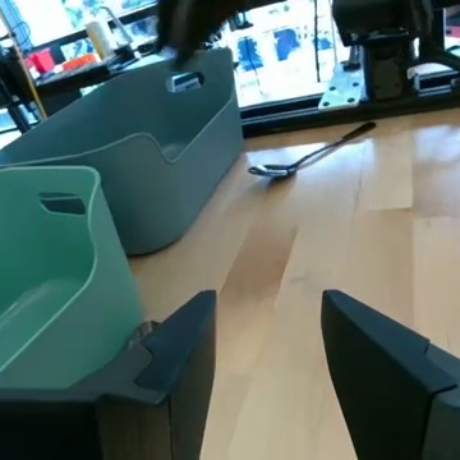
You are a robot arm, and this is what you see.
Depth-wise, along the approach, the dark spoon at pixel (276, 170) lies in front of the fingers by 33.6 cm.
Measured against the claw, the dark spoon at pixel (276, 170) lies right.
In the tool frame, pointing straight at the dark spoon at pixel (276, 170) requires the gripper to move down.
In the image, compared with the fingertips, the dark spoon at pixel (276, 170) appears higher.
